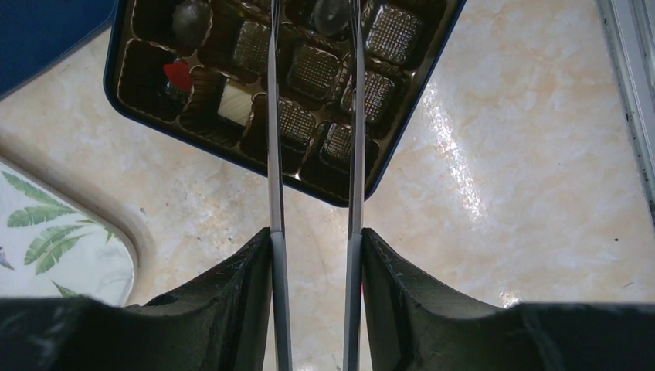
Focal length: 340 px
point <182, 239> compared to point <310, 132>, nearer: Point <310, 132>.
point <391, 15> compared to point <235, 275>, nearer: Point <235, 275>.
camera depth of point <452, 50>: 23.1cm.
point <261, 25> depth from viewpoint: 23.6cm.
